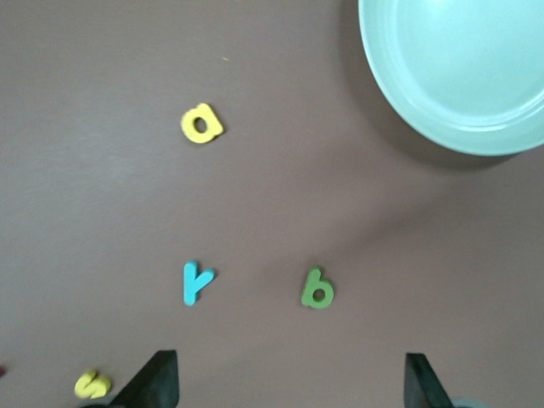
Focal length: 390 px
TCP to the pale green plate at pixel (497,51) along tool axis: 5.4 in.
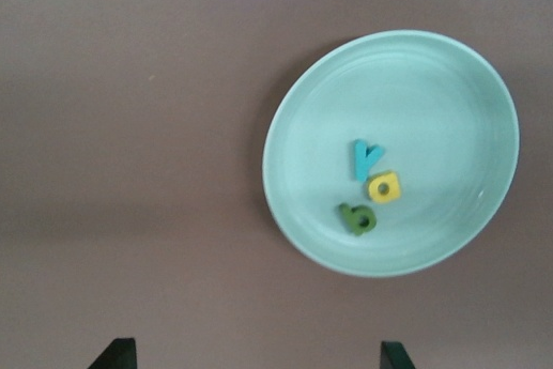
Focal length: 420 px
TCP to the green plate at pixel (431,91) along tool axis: 6.5 in.
